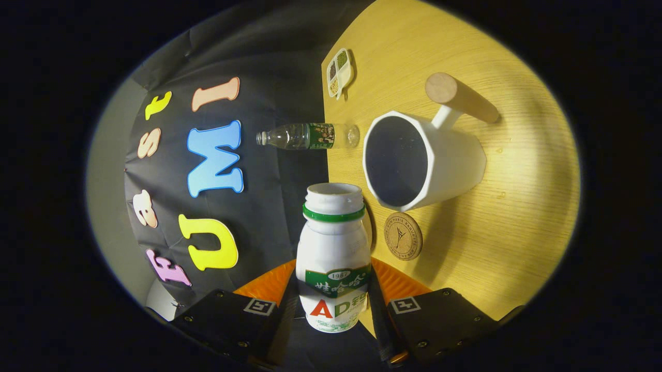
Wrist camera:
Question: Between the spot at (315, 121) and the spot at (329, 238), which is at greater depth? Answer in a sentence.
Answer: Of the spot at (315, 121) and the spot at (329, 238), the one with the larger depth is the spot at (315, 121).

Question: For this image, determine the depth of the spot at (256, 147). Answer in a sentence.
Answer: The picture puts the spot at (256, 147) at a depth of 633 millimeters.

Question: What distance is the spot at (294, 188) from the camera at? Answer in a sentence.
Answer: Looking through the camera, the spot at (294, 188) is about 686 millimeters away.

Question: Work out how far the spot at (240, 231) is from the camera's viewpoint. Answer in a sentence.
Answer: The picture puts the spot at (240, 231) at a depth of 641 millimeters.

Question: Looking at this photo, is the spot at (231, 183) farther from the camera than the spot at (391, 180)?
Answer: Yes

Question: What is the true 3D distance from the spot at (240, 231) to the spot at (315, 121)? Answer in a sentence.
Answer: The estimated distance from the spot at (315, 121) to the spot at (240, 231) is 641 millimeters.

